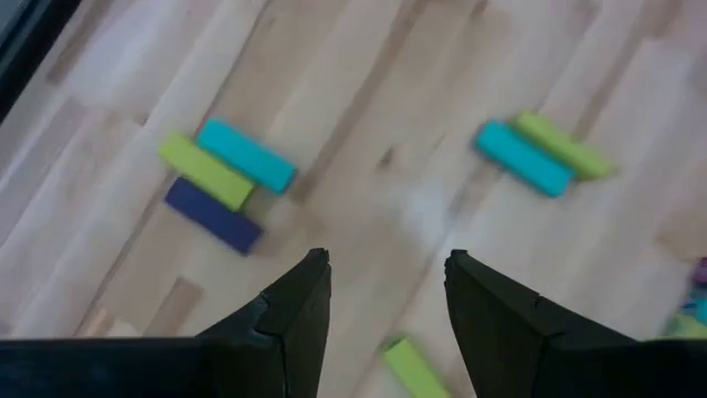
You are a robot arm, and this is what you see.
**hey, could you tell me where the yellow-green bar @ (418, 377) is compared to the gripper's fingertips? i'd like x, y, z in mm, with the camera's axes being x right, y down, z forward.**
(36, 113, 158)

